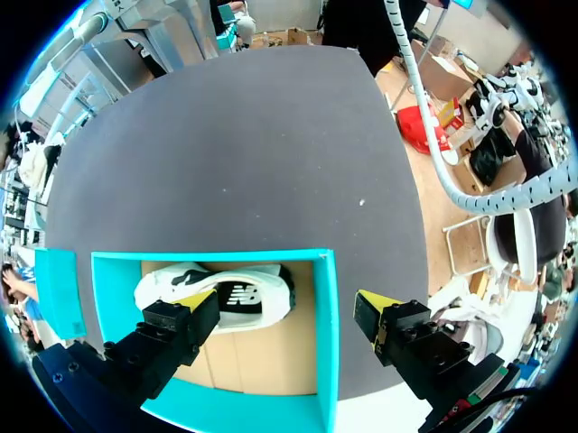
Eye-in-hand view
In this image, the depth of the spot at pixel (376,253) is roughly 313 mm.
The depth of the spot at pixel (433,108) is 907 mm.
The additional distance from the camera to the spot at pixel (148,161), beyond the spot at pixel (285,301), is 149 mm.
